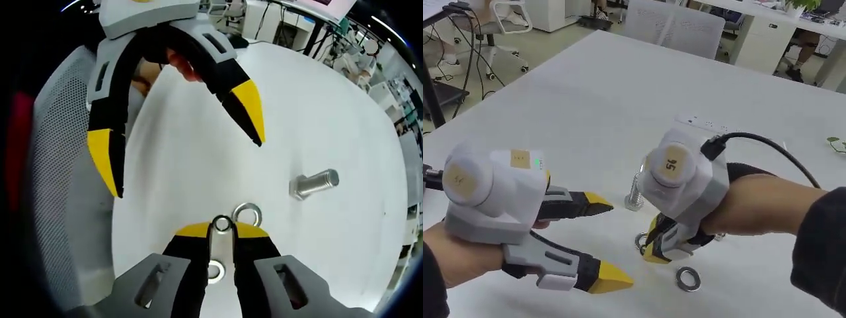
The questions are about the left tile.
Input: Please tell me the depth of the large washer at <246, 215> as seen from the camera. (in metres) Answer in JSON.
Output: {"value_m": 0.148}
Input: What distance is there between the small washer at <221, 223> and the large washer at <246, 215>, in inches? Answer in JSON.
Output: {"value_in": 1.3}
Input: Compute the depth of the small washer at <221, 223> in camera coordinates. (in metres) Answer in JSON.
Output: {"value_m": 0.135}
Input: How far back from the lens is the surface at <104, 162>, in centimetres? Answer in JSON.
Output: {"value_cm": 7.0}
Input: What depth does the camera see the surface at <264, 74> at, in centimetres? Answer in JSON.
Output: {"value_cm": 22.5}
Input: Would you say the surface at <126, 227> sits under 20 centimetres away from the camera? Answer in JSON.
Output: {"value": true}
